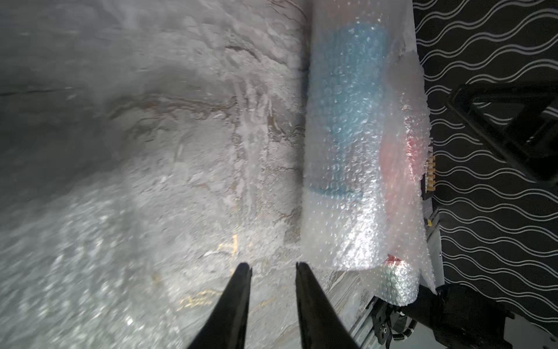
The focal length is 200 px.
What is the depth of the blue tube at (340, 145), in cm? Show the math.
Actual span ≈ 8.2 cm
Endpoints: (304, 145), (379, 146)
Span in pixels = √((379 - 304)² + (146 - 145)²) = 75 px
Depth = focal length × actual span / span in pixels = 200 × 8.2 / 75 = 21.9 cm
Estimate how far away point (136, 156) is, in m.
0.150
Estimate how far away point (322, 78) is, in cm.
21.8
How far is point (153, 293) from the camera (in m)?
0.159
